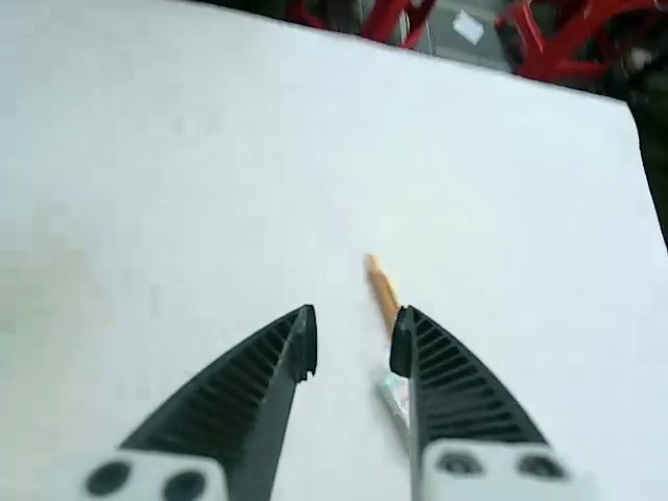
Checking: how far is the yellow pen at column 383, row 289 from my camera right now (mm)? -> 345 millimetres.
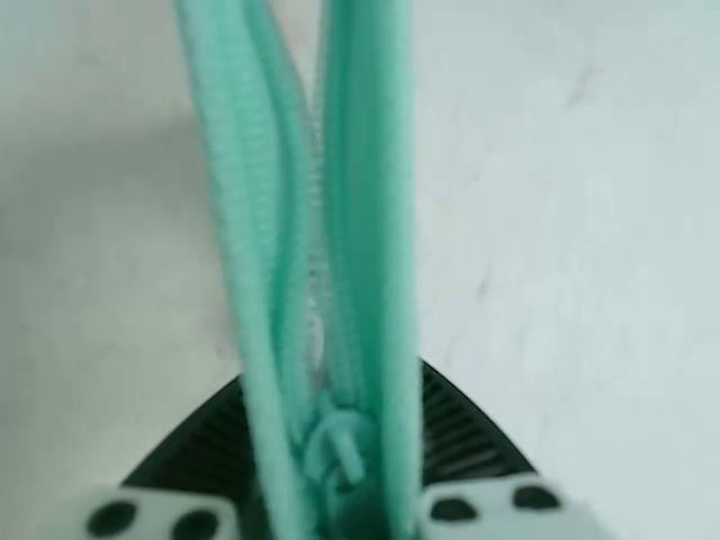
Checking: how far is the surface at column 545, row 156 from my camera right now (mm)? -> 246 millimetres.
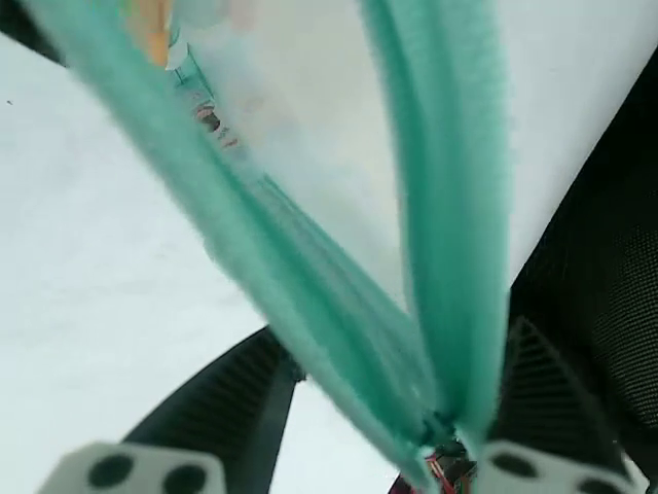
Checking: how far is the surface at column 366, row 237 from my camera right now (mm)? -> 326 millimetres.
